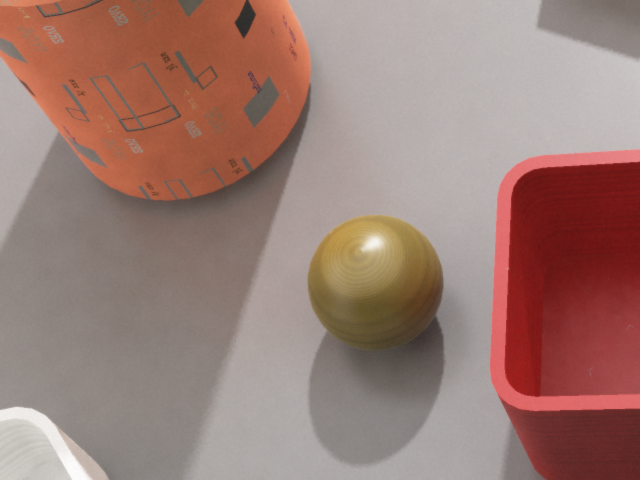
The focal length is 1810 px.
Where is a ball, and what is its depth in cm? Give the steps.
Location: (375, 282)
Edges: (308, 283), (443, 283)
Span in the image = 443 - 308 = 135 px
True span ≈ 3.9 cm
Distance = focal length × true span / span in the image = 1810 × 3.9 / 135 = 52.3 cm
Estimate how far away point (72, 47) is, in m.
0.502
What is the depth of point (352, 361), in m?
0.542
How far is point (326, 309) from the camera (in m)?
0.518
